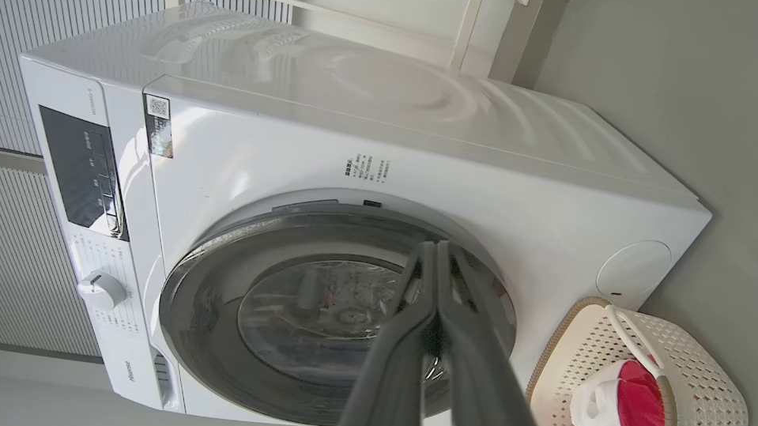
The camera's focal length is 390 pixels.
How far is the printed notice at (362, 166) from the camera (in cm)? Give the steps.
Physical span ≈ 4.9 cm
Opposite edges: (346, 162), (388, 173)
Apparent span = √((388 - 346)² + (173 - 162)²) = 43 px
Depth = focal length × physical span / apparent span = 390 × 4.9 / 43 = 44.4 cm
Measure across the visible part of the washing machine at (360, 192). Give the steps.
Physical span ≈ 86.2 cm
Opposite edges: (70, 255), (623, 136)
Apparent span = √((623 - 70)² + (255 - 136)²) = 566 px
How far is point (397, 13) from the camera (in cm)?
131.0
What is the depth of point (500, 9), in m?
1.315
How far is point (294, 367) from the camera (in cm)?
67.5
